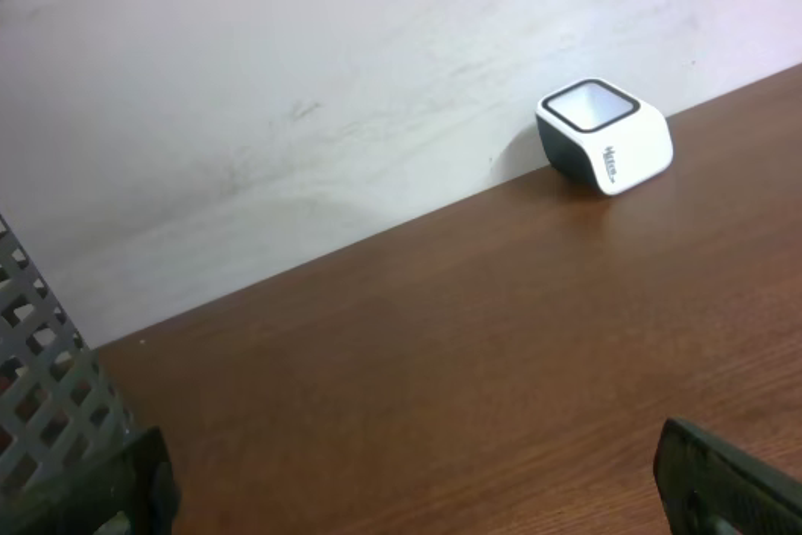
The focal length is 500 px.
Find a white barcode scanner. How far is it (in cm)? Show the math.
Location: (605, 137)
Edges: (551, 160), (655, 108)
Size in the image = sqrt((655 - 551)**2 + (160 - 108)**2) = 116 px
Real size ~ 12.0 cm
Distance from the camera = focal length * real size / size in the image = 500 * 12.0 / 116 = 51.7 cm
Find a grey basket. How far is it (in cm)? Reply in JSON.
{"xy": [28, 411], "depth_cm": 29.9}
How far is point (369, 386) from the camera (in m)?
0.391
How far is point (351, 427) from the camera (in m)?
0.360
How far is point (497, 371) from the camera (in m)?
0.355
